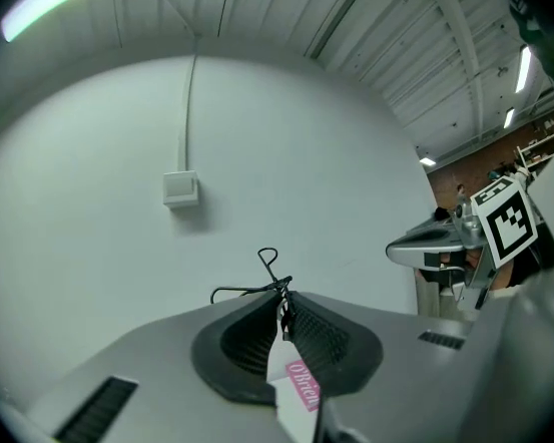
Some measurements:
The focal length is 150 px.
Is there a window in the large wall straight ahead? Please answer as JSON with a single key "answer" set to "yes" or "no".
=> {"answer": "no"}
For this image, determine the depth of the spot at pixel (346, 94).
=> 33.6 inches.
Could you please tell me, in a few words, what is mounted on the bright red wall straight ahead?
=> The wall is white, with a small white box mounted on it.
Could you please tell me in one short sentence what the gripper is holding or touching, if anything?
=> The gripper is holding a thin, dark, looped object with a white tag that has a pink label.
